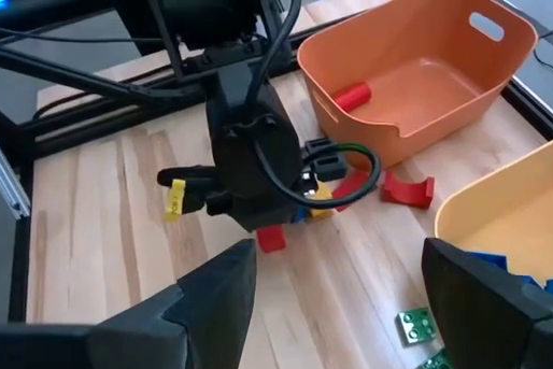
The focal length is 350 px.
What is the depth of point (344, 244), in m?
0.438
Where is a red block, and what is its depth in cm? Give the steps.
Pixel: (412, 194)
Opposite edges: (382, 186), (432, 193)
Apparent span = sqrt((432 - 382)^2 + (193 - 186)^2) = 50 px
Actual span ≈ 6.2 cm
Depth = focal length * actual span / apparent span = 350 * 6.2 / 50 = 43.4 cm
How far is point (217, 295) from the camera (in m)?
0.072
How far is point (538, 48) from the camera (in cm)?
186.9
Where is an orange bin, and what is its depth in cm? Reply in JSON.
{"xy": [436, 52], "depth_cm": 55.2}
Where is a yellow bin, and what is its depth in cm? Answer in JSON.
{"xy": [551, 213], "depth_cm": 42.6}
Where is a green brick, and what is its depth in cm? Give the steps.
Pixel: (414, 318)
Opposite edges: (413, 310), (421, 341)
Apparent span = sqrt((421 - 413)^2 + (341 - 310)^2) = 32 px
Actual span ≈ 3.1 cm
Depth = focal length * actual span / apparent span = 350 * 3.1 / 32 = 33.9 cm
